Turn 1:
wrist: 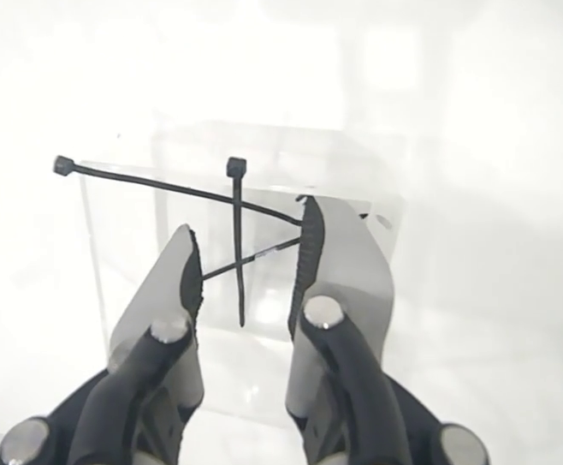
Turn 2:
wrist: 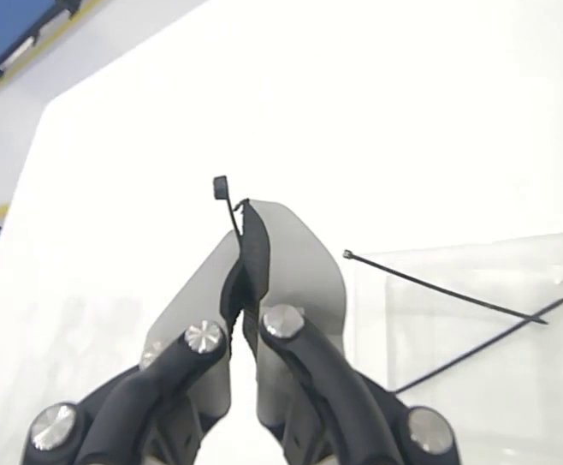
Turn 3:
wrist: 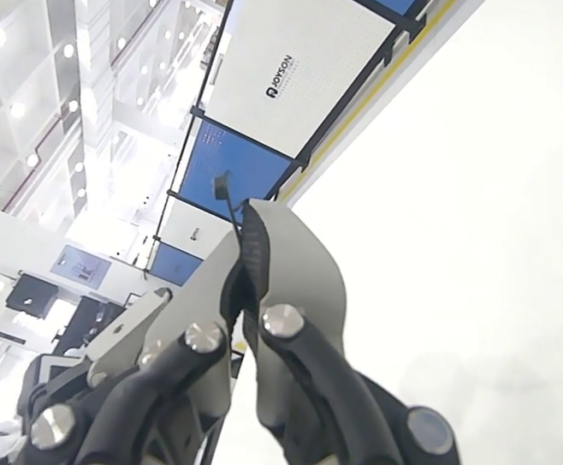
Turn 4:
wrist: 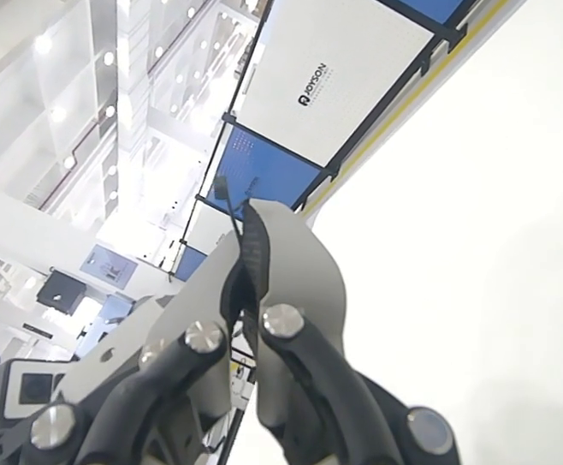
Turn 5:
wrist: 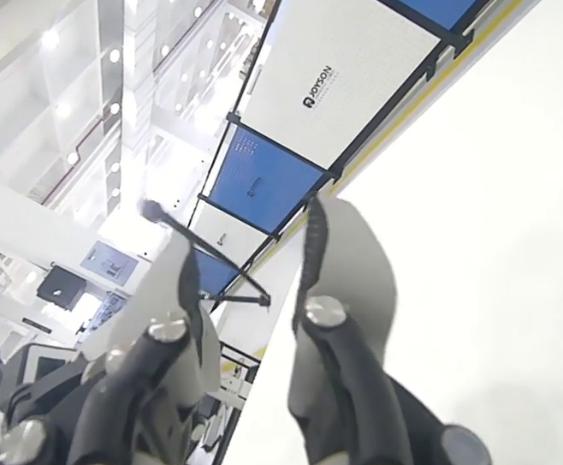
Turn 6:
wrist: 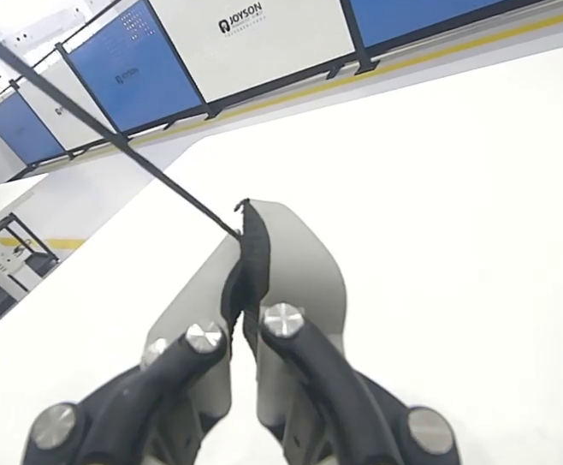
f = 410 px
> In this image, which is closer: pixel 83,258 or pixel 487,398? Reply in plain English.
I'd say pixel 487,398.
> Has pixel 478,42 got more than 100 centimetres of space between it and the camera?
yes
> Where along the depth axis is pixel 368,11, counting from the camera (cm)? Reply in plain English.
The depth is 226.6 centimetres.
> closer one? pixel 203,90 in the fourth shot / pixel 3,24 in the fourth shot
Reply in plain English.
I'd say pixel 3,24 in the fourth shot.
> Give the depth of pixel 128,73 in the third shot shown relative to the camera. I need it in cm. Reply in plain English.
Approximately 739.5 centimetres.
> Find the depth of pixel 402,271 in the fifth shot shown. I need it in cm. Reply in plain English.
Close to 37.1 centimetres.
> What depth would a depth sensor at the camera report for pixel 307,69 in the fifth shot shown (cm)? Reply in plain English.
I'd estimate 271.6 centimetres.
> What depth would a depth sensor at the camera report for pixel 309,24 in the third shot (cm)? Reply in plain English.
Pixel 309,24 in the third shot sits about 242.5 centimetres away.
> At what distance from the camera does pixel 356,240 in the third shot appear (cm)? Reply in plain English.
I'd say 44.2 centimetres.
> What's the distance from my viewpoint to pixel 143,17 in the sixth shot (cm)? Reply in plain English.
Depth: 287.9 centimetres.
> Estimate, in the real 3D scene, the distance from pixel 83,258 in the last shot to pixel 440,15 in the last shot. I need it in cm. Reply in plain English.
Straight line: 232.8 centimetres.
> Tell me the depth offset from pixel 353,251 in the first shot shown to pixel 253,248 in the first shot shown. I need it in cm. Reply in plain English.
Estimated 7.0 centimetres.
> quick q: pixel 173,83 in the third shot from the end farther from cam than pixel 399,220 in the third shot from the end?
yes
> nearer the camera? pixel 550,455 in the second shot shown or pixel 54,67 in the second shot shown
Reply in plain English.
Pixel 550,455 in the second shot shown is closer to the camera.
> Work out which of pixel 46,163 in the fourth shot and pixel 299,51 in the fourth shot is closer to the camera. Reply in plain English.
Closer: pixel 299,51 in the fourth shot
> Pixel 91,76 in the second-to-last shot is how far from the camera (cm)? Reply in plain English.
654.3 centimetres, roughly.
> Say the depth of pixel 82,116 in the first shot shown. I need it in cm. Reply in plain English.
Roughly 14.7 centimetres from the viewpoint.
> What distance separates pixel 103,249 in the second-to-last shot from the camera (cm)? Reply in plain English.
502.2 centimetres from the camera.
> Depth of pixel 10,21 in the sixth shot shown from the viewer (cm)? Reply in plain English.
I'd estimate 522.7 centimetres.
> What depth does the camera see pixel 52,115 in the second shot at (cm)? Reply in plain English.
Maybe 68.6 centimetres.
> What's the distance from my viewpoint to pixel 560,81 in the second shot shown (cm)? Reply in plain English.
Around 23.3 centimetres.
